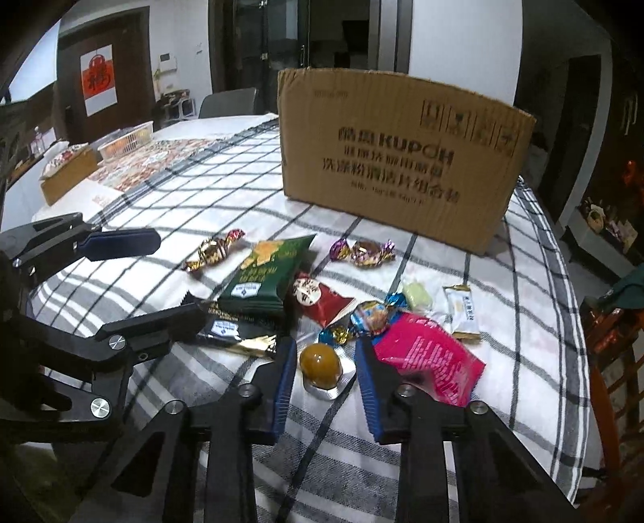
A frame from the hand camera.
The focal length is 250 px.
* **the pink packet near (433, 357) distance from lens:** 11.9cm
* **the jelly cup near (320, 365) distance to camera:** 13.5cm
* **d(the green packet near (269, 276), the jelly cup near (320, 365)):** 6.6cm
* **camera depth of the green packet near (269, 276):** 15.9cm
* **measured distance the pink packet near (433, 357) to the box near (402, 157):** 16.2cm
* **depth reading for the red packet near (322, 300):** 15.9cm
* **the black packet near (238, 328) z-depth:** 15.4cm
